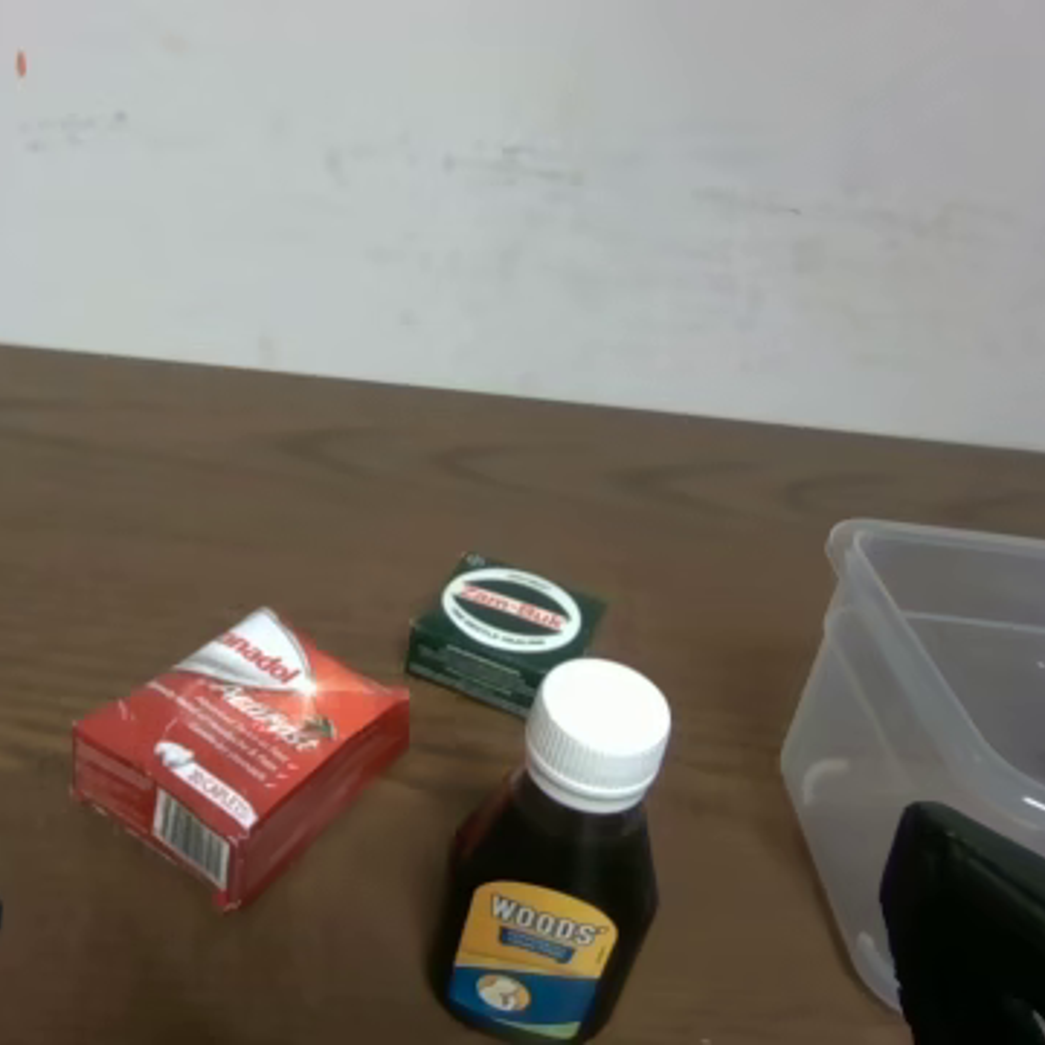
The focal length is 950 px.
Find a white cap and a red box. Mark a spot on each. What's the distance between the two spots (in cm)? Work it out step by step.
White cap: pixel (599, 721), depth ≈ 20.4 cm
Red box: pixel (224, 759), depth ≈ 28.1 cm
Offset across the image ≈ 10.0 cm
Depth offset = 28.1 - 20.4 = 7.7 cm
Straight-line distance = sqrt(offset across the image^2 + depth offset^2) = sqrt(10.0^2 + 7.7^2) = 12.6 cm
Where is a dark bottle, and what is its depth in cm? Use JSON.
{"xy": [547, 910], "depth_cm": 22.2}
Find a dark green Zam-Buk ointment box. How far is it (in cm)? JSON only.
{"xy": [509, 622], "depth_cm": 37.2}
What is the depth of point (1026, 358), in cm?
60.9
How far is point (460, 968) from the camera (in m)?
0.246
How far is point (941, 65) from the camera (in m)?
0.519
